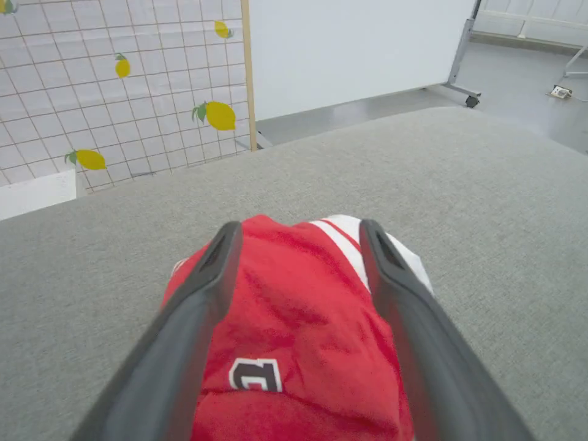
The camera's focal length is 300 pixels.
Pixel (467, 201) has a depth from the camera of 302 mm.
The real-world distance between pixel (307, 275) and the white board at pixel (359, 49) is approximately 1218 mm.
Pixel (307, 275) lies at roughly 153 mm from the camera.
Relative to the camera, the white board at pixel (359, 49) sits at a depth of 1125 mm.
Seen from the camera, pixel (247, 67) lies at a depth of 775 mm.
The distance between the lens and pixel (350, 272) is 155 mm.
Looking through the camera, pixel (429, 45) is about 1300 mm away.
